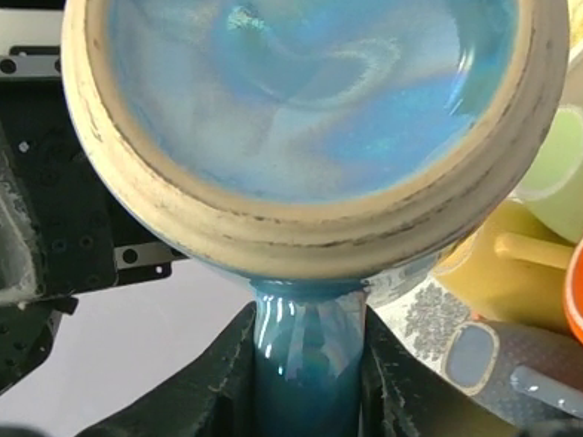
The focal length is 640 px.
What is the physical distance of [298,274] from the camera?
94 millimetres

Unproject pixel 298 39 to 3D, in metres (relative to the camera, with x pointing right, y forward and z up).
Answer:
(0.001, 0.096, 0.027)

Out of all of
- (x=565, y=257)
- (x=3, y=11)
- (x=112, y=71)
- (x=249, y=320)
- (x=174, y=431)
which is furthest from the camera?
(x=565, y=257)

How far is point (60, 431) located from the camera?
804 millimetres

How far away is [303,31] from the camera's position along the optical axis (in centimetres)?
9.6

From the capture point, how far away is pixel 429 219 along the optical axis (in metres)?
0.092

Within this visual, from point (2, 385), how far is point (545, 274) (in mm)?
319

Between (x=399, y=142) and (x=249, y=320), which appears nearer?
(x=399, y=142)

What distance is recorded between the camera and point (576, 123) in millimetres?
338

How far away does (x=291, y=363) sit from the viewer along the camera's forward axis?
107 mm

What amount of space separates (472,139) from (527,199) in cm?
28.2

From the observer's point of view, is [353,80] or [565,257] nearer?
[353,80]

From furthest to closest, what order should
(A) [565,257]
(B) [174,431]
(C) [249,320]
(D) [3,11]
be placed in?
(A) [565,257] → (D) [3,11] → (C) [249,320] → (B) [174,431]

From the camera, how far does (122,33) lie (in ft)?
0.323

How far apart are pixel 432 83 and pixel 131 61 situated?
45mm

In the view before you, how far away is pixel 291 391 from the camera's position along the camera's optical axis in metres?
0.107

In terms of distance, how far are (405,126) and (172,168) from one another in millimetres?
34

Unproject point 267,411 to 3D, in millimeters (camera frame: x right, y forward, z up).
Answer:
(-4, 109, -33)

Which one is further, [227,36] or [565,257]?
[565,257]

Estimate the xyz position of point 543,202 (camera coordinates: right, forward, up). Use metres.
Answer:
(0.137, 0.345, 0.009)

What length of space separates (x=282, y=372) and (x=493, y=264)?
295 mm

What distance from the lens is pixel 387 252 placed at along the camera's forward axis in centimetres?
9.3
